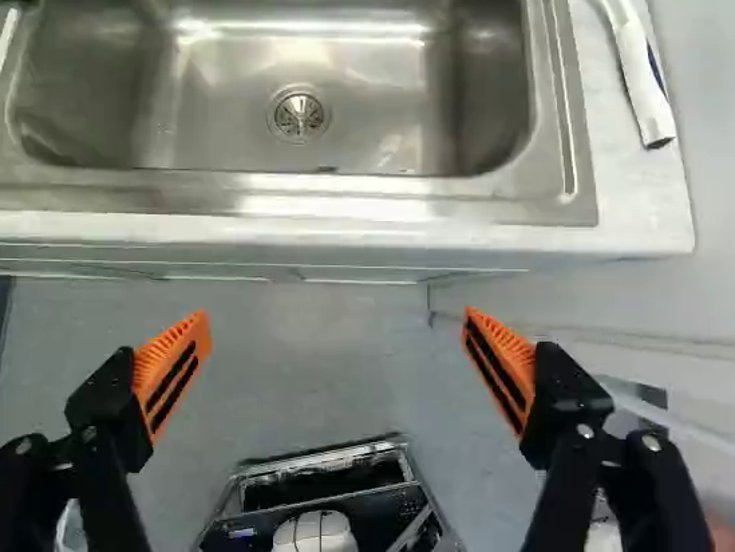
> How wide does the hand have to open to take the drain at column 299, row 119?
9.9 cm
